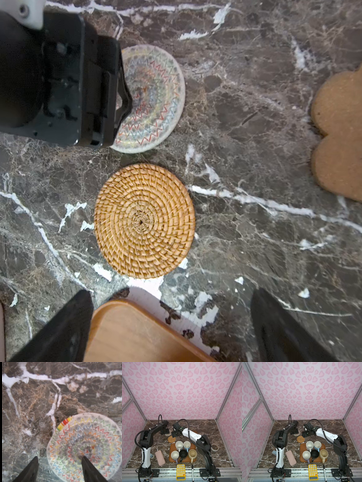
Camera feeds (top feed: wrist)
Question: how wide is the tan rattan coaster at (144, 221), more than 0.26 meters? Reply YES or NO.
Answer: NO

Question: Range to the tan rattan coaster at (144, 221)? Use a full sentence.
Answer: From where the picture was taken, the tan rattan coaster at (144, 221) is about 0.205 meters away.

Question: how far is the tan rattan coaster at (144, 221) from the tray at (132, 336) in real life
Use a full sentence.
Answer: A string stretched from the tray at (132, 336) to the tan rattan coaster at (144, 221) would measure 0.106 meters.

